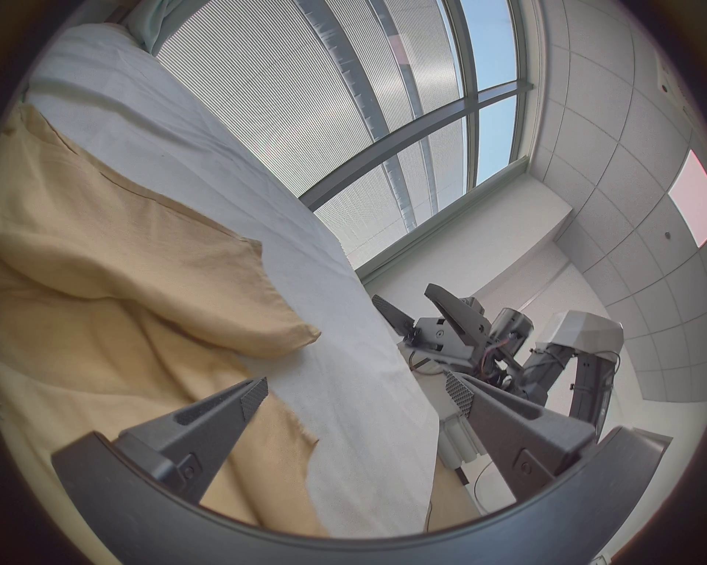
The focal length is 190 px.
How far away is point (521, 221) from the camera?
1.67 m

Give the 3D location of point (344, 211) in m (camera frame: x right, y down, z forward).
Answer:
(-0.071, -0.573, 1.458)

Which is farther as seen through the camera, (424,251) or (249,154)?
(424,251)

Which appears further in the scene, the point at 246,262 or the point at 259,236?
the point at 259,236

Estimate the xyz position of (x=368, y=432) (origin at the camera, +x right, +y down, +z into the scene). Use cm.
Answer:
(2.8, 27.2, 29.1)

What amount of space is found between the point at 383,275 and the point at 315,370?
1828 mm

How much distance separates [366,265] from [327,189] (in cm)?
96.3

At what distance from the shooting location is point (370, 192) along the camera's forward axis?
4.659 ft

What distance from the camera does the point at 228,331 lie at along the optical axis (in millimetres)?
155

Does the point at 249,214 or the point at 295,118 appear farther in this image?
the point at 295,118

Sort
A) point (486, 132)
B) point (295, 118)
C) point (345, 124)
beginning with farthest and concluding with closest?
point (486, 132)
point (345, 124)
point (295, 118)

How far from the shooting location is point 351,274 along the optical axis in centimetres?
113.4

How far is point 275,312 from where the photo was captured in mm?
273

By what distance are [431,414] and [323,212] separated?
1.45 meters

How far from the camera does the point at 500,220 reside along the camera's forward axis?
1748 mm

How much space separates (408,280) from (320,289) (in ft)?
5.13

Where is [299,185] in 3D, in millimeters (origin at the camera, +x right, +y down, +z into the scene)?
(-374, -677, 1210)

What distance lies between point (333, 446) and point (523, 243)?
7.947ft

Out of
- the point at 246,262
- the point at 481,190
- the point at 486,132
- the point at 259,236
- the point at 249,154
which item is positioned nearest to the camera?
the point at 246,262

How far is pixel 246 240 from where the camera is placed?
317mm

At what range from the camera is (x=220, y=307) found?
0.19 m

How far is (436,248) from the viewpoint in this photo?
193.5 cm

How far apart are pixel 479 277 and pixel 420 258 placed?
642 millimetres
